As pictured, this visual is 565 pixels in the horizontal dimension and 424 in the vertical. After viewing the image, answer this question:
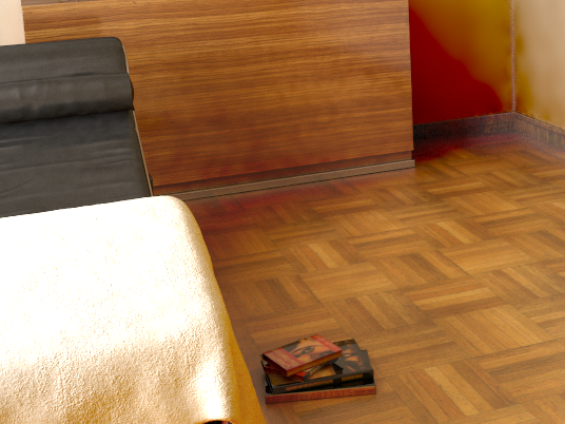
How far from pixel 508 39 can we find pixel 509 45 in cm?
4

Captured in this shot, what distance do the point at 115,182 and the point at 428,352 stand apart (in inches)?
44.0

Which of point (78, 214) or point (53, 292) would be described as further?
point (78, 214)

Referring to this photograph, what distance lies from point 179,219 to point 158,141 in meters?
1.76

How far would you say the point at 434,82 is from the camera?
15.7 feet

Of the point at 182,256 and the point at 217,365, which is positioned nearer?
the point at 217,365

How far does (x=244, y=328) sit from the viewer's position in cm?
288

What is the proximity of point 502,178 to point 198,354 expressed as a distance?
2.44 m

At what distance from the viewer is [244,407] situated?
6.92ft

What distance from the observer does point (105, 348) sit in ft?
6.55

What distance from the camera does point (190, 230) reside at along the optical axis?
7.49 feet

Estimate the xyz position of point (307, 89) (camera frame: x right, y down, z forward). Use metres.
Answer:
(0.11, -0.54, 4.13)

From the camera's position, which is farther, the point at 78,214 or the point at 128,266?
the point at 78,214

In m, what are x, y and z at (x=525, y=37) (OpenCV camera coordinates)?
(1.26, -0.90, 4.71)

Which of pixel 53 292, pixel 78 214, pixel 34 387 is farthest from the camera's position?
pixel 78 214

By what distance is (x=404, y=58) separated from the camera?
4.22m

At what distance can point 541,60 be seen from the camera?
4597mm

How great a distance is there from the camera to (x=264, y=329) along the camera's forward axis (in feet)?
9.40

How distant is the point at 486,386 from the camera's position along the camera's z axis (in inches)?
96.4

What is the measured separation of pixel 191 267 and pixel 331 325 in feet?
2.61

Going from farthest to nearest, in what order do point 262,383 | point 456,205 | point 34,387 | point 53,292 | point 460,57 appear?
point 460,57, point 456,205, point 262,383, point 53,292, point 34,387

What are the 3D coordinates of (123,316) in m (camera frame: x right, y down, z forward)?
(-0.33, 0.21, 2.05)

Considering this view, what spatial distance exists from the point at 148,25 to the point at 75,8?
30 centimetres
